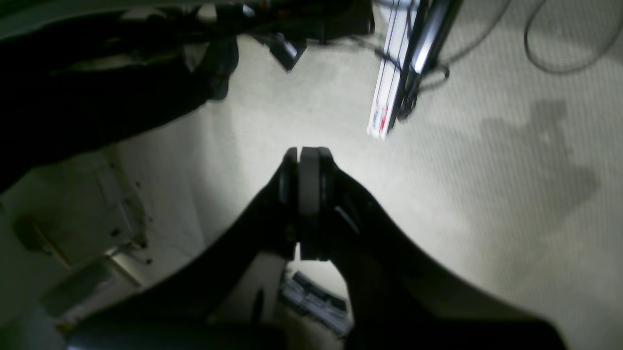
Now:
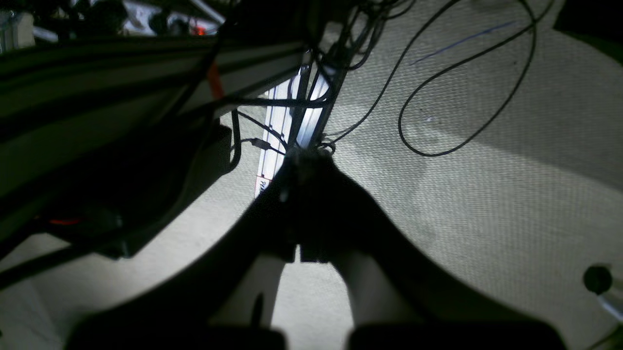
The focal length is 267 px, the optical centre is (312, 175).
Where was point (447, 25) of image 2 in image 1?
out of view
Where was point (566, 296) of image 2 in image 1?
out of view
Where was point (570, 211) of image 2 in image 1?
out of view
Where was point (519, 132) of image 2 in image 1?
out of view
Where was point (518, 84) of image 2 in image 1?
out of view
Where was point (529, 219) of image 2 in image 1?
out of view
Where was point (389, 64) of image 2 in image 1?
out of view
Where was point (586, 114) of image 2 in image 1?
out of view
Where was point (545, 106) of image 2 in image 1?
out of view
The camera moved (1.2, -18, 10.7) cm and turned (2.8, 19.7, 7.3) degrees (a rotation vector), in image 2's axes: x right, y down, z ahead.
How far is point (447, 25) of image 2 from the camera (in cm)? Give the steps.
In image 1: out of view, so can't triangulate
Estimated depth ≈ 45.4 cm
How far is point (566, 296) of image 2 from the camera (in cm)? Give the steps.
In image 1: out of view, so can't triangulate
Estimated depth ≈ 64.9 cm
